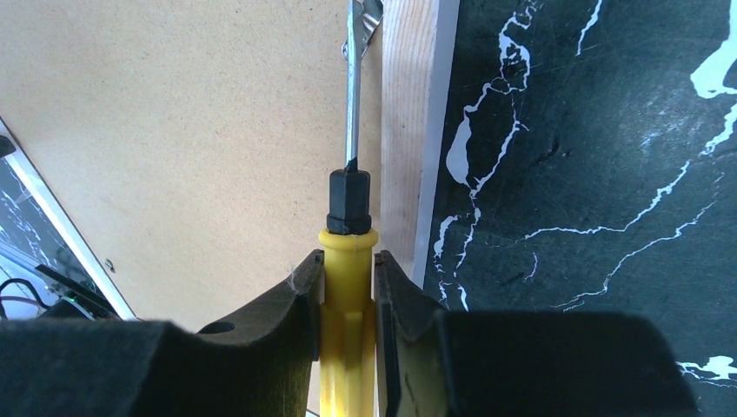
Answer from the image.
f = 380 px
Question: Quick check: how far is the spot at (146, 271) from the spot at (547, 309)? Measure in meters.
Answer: 0.312

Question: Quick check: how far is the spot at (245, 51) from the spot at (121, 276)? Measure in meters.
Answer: 0.320

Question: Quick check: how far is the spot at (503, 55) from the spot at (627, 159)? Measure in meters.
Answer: 0.049

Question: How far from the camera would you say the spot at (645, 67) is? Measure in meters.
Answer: 0.098

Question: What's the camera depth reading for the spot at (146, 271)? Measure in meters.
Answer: 0.322

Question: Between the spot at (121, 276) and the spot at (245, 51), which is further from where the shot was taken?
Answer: spot at (121, 276)

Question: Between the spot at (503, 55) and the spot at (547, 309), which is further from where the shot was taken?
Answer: spot at (547, 309)

